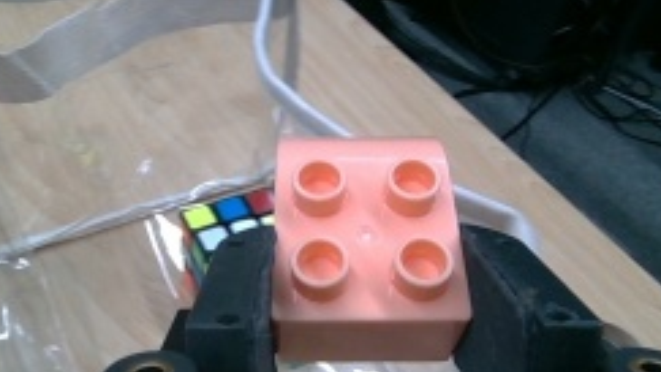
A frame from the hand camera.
[request] is point <504, 9> closer than 1200 millimeters to the camera
[reply] No.
[request] What's the camera's distance to point <202, 202>? [mm]
[reply] 410
[request] Could you estimate how far the pink brick at <365, 243> is from the camera? [mm]
[reply] 100
[request] I'm checking: point <104, 305> further than 200 millimeters from the camera?
[reply] Yes.
[request] Is point <613, 28> less than 4000 millimeters away from where the picture was taken?
[reply] Yes.
